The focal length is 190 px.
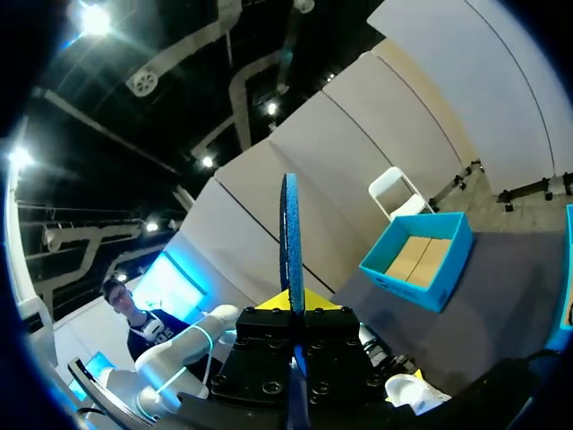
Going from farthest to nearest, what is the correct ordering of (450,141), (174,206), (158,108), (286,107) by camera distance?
(174,206) → (286,107) → (158,108) → (450,141)

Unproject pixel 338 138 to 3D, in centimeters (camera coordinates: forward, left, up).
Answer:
(181.0, -41.6, 85.5)

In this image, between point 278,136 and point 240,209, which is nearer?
point 240,209

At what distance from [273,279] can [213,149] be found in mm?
4739

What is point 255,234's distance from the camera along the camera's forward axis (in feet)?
5.356

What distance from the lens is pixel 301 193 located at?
1.849 m

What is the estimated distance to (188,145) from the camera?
4335 millimetres

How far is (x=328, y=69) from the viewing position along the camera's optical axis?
382.9 cm

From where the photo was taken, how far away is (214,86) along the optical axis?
10.553 ft

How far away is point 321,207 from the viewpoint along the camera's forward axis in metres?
1.914

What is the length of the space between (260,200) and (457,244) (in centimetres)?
150.2

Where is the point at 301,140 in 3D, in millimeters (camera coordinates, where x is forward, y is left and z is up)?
(1837, -24, 832)

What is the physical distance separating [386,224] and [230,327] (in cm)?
192.8

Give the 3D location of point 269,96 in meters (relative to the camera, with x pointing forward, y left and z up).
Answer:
(4.416, 0.837, 3.472)

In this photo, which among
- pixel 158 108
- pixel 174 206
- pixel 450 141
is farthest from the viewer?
pixel 174 206

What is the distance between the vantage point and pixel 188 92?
2.894 m

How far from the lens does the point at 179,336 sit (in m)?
0.378

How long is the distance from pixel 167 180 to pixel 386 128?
5.632 meters

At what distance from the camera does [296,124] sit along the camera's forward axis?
1.795m

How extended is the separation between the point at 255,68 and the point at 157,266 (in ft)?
14.998

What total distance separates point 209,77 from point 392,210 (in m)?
4.353

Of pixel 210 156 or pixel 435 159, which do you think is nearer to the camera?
pixel 435 159

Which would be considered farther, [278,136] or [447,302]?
[278,136]
